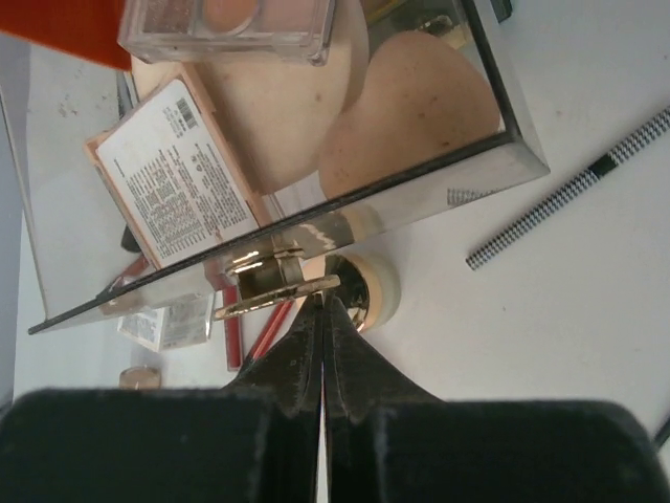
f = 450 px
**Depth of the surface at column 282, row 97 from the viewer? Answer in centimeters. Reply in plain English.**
Looking through the camera, the surface at column 282, row 97 is about 13.7cm away.

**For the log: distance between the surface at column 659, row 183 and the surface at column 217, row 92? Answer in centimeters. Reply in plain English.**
A straight line from the surface at column 659, row 183 to the surface at column 217, row 92 would be 22.2cm long.

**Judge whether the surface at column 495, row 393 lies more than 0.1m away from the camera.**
yes

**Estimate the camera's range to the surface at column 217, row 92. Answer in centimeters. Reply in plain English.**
From where the picture was taken, the surface at column 217, row 92 is about 14.3cm away.

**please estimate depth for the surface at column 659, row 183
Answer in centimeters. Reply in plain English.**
Looking through the camera, the surface at column 659, row 183 is about 23.2cm away.

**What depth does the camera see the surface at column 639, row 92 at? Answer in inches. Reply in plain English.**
Relative to the camera, the surface at column 639, row 92 sits at a depth of 9.2in.

